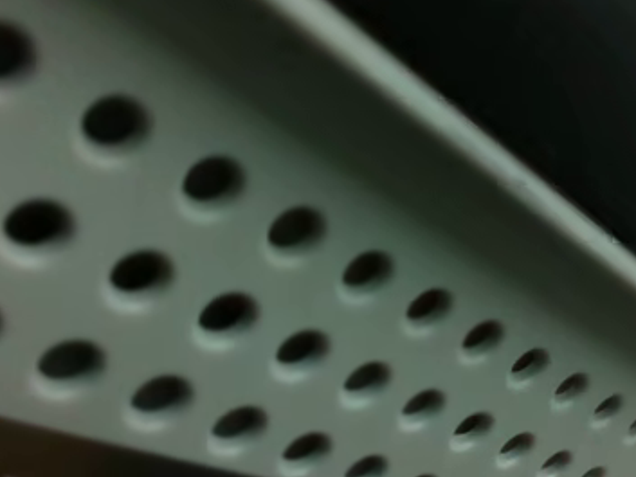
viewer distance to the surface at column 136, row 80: 0.083 m
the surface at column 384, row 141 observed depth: 0.095 m
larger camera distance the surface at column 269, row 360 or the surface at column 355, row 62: the surface at column 269, row 360
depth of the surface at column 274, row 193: 0.095 m
